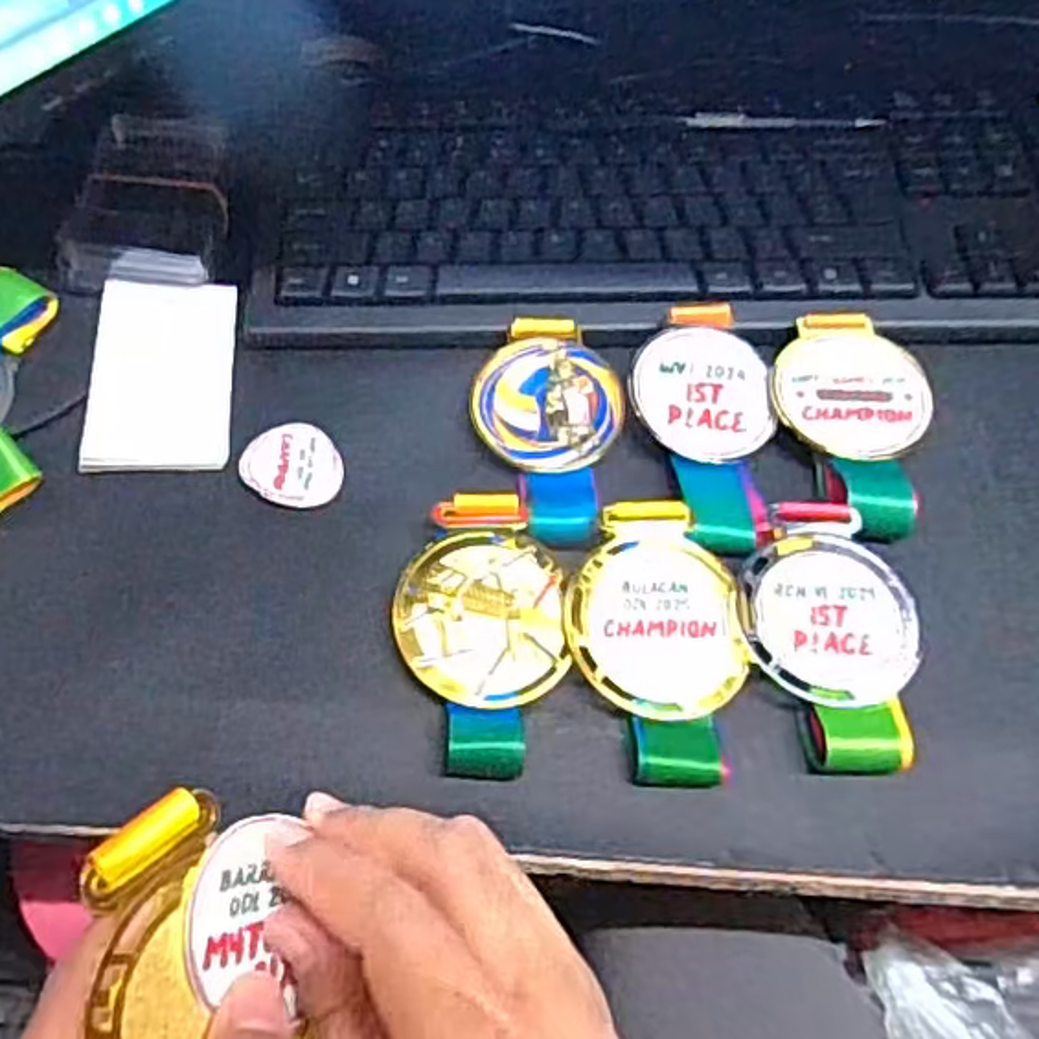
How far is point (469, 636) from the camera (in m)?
0.367
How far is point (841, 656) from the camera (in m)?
0.360
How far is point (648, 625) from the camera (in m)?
0.363
